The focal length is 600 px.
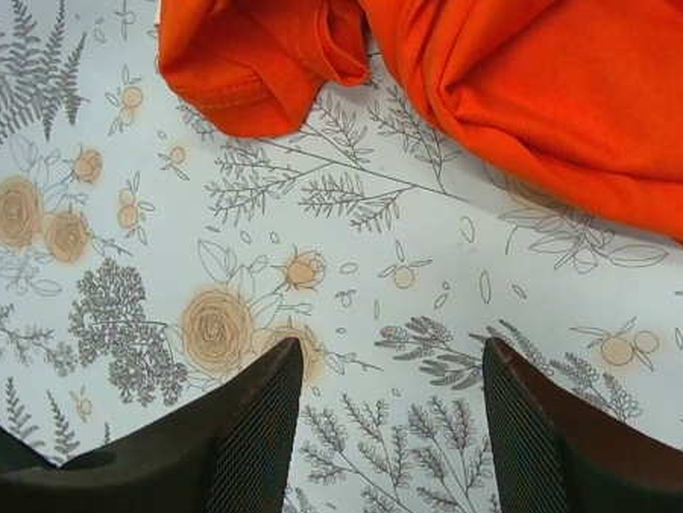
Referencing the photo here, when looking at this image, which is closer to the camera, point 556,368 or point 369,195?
point 556,368

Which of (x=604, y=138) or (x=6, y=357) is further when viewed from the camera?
(x=6, y=357)

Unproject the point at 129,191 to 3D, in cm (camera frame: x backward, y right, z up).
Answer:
(-31.4, -10.7, 3.2)

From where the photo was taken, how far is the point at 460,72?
204mm

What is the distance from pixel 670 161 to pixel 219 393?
17.0cm

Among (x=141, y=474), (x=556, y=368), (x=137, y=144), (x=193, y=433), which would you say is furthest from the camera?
(x=137, y=144)

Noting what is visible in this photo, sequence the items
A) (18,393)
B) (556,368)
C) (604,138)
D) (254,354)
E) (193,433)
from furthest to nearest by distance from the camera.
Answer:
1. (18,393)
2. (254,354)
3. (556,368)
4. (604,138)
5. (193,433)

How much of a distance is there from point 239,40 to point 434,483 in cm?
20.2

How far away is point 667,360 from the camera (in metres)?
0.207

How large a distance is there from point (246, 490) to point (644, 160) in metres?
0.172

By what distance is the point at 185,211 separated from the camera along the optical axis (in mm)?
299

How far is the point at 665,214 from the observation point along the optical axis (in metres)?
0.194

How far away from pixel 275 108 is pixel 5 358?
0.214 metres

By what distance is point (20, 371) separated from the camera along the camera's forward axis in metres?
0.341

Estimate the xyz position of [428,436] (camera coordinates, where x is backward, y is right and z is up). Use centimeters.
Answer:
(-24.3, 3.6, -7.5)

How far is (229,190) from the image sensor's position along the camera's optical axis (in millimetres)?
289

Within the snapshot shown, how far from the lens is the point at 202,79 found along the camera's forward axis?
252mm

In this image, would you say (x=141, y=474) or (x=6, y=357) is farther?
(x=6, y=357)

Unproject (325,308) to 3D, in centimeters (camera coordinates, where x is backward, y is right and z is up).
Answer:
(-26.6, -0.7, -2.3)

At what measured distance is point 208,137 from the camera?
295 mm

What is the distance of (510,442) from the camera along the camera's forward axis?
0.107 m

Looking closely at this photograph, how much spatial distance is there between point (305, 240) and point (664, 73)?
158 mm

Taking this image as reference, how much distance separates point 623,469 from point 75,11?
1.170ft
